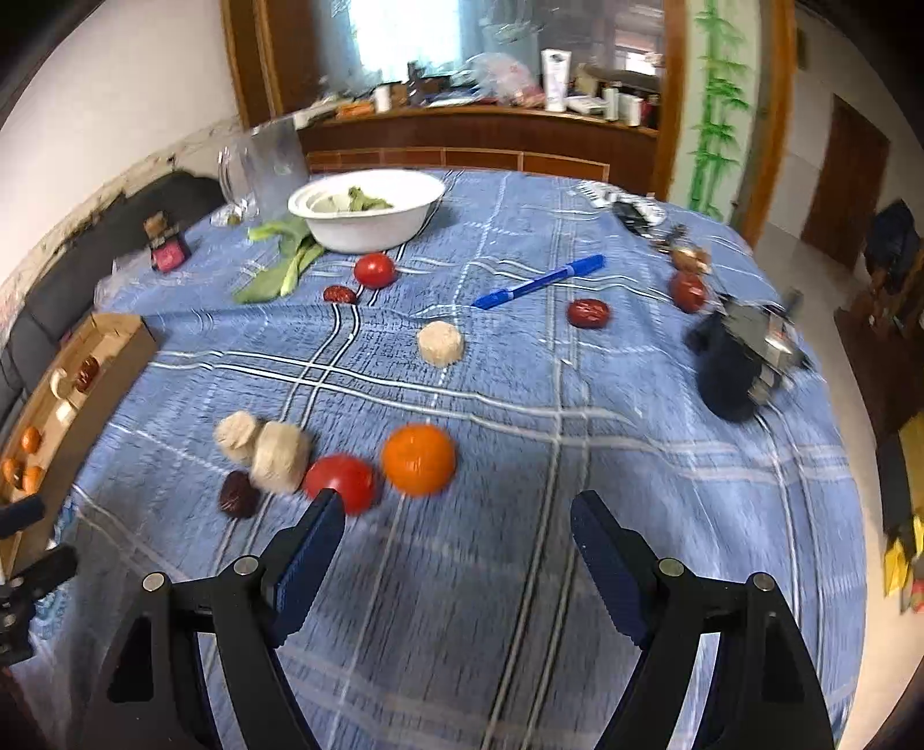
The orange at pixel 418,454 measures 3.3 centimeters across.
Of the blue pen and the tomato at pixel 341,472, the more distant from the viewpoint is the blue pen.
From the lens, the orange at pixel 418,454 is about 15.0 centimeters away.
